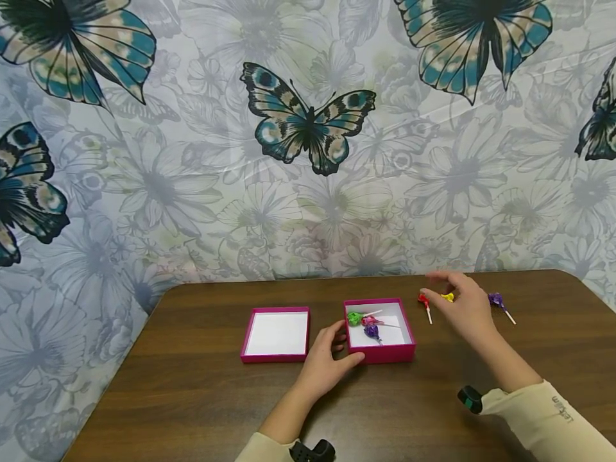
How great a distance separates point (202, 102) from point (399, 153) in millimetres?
361

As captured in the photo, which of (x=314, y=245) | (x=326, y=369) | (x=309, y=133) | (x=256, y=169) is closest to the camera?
(x=326, y=369)

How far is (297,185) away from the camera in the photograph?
0.620 m

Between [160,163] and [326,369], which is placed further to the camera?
[160,163]

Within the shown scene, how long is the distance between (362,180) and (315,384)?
0.415 meters

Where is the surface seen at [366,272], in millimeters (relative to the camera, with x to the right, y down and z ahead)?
(153, 119, 761)

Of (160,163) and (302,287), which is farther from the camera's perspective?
(302,287)

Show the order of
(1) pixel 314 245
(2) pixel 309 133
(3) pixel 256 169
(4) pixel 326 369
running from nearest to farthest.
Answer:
(4) pixel 326 369
(2) pixel 309 133
(3) pixel 256 169
(1) pixel 314 245

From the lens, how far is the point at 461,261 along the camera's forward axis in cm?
70.1

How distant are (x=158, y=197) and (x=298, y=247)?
12.56 inches

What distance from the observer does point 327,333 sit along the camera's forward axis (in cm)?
53.5

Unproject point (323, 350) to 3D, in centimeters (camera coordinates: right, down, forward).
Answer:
(2.6, 22.4, 50.0)

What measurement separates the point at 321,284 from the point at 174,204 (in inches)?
14.84

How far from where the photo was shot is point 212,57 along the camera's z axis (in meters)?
0.472

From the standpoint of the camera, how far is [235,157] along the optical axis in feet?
1.838

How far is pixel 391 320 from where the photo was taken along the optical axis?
0.605 metres

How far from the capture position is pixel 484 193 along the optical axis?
595 millimetres

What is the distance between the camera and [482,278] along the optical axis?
2.366ft

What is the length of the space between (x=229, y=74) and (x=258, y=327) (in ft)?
1.665

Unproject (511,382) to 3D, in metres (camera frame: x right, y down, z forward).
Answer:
(0.264, 0.218, 0.367)

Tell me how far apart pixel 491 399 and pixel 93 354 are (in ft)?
2.042

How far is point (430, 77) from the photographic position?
0.463 meters

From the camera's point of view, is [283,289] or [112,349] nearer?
[112,349]
